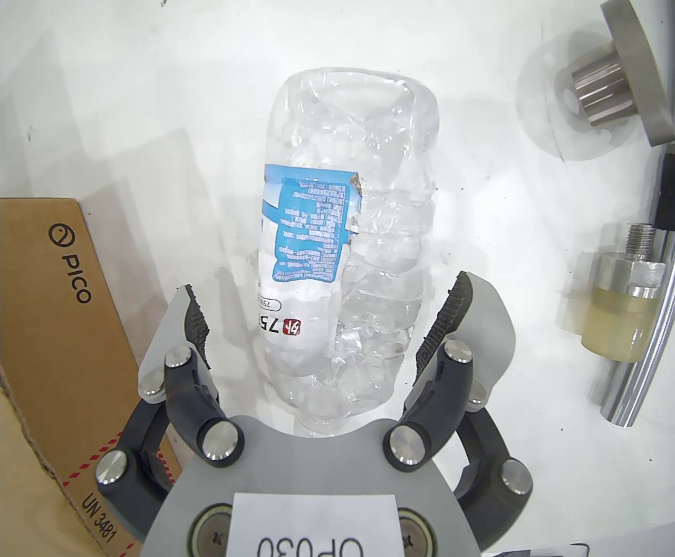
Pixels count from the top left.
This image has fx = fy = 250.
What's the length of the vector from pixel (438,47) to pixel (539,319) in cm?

About 14.3 centimeters

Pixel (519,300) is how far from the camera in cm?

About 12.5 centimeters

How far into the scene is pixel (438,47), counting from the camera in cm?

About 10.8 centimeters

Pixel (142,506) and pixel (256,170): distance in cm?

About 15.0 centimeters

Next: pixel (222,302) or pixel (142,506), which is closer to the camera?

Pixel (142,506)

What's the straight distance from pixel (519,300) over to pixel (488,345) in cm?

About 8.1 centimeters

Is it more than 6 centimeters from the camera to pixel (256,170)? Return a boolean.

True

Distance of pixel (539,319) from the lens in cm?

About 12.4 centimeters

